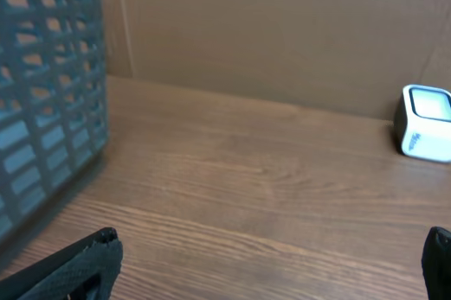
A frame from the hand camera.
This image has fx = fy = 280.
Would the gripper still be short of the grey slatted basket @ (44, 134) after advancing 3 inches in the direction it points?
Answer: yes
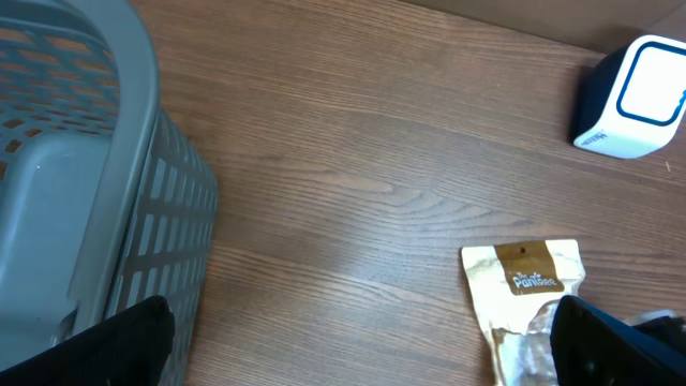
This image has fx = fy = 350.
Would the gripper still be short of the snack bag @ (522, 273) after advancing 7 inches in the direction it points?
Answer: yes
